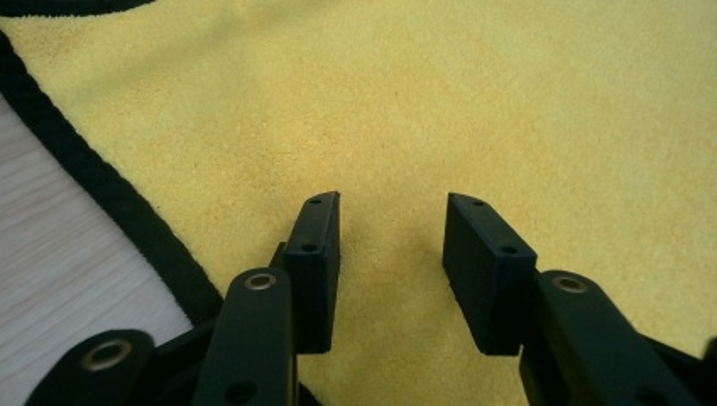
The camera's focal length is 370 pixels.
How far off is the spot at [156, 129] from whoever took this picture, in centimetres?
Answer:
About 12.8 centimetres
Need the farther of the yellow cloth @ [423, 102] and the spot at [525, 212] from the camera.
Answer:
The yellow cloth @ [423, 102]
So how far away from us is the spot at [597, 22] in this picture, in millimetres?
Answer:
About 195 millimetres
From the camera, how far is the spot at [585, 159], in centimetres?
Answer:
About 14.9 centimetres
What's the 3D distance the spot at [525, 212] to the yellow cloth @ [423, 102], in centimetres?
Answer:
About 5.8 centimetres
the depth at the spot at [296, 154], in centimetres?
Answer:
About 12.4 centimetres
